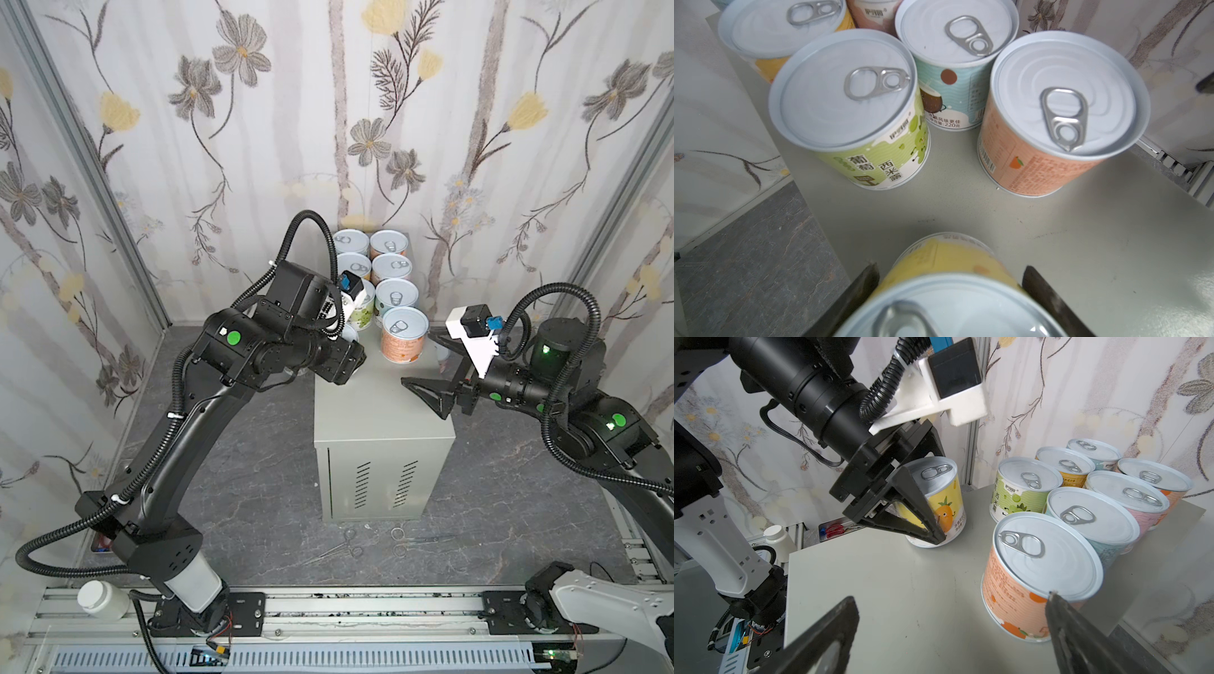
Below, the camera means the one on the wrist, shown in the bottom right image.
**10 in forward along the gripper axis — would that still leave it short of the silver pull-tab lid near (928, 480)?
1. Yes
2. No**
2

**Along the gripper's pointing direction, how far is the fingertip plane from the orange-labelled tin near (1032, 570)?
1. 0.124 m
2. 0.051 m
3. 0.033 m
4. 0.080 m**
3

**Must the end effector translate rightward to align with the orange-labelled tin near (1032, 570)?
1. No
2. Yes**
2

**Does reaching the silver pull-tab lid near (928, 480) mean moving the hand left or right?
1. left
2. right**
1

